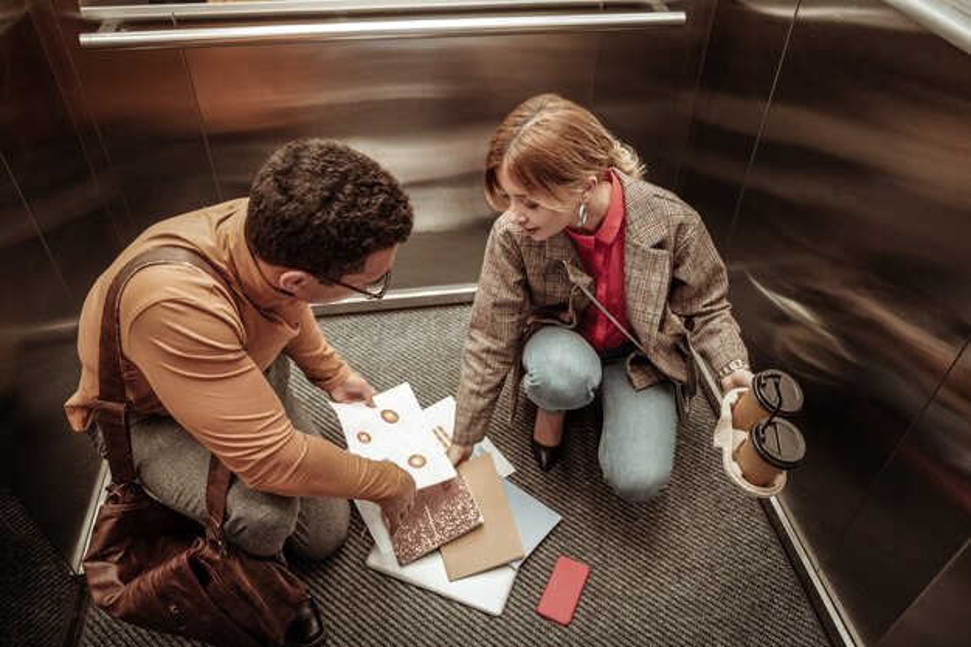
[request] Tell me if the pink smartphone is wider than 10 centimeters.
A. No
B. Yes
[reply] A
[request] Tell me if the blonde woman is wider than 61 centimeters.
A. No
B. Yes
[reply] A
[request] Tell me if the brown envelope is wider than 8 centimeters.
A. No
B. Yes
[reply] B
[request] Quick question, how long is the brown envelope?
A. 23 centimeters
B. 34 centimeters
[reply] A
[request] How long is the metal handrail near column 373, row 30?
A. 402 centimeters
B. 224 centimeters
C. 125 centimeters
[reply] C
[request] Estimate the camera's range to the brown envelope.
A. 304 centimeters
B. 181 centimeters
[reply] B
